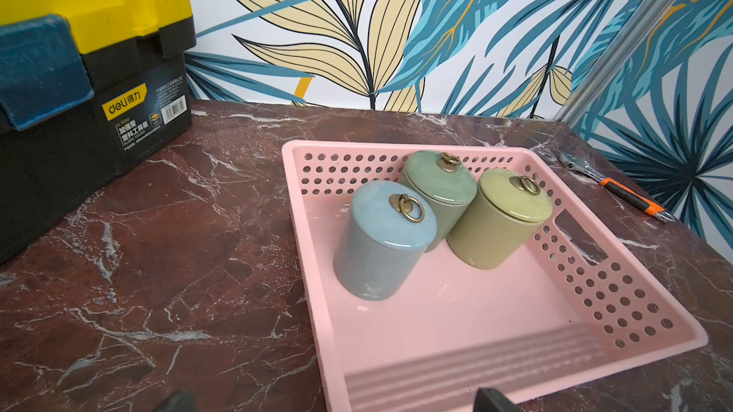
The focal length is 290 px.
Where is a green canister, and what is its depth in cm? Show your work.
Pixel: (435, 174)
Endpoints: (425, 150), (454, 224)
Apparent size = sqrt((454 - 425)^2 + (224 - 150)^2) = 79 px
Actual size: about 8.1 cm
Distance = focal length * actual size / apparent size = 290 * 8.1 / 79 = 29.7 cm
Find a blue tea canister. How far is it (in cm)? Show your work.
Pixel: (391, 226)
Endpoints: (346, 230), (423, 254)
Apparent size = sqrt((423 - 346)^2 + (254 - 230)^2) = 81 px
Actual size: about 6.9 cm
Distance = focal length * actual size / apparent size = 290 * 6.9 / 81 = 24.7 cm
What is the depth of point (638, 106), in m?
0.627
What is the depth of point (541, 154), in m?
0.584
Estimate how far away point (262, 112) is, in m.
0.475
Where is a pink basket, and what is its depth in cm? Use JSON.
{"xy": [528, 328], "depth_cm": 32.1}
